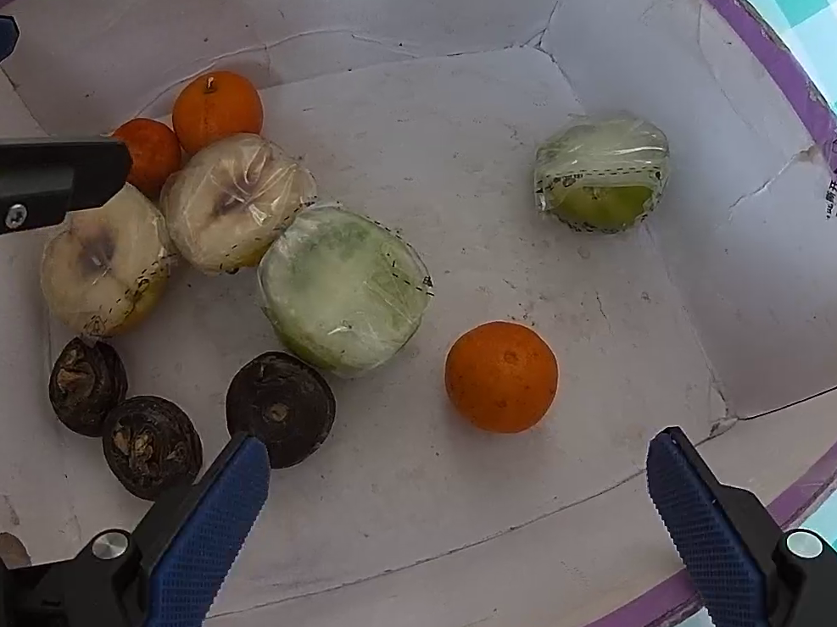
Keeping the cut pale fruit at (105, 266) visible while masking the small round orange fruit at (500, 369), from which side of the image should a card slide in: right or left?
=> right
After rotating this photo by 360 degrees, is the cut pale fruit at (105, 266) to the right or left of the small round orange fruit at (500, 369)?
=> left
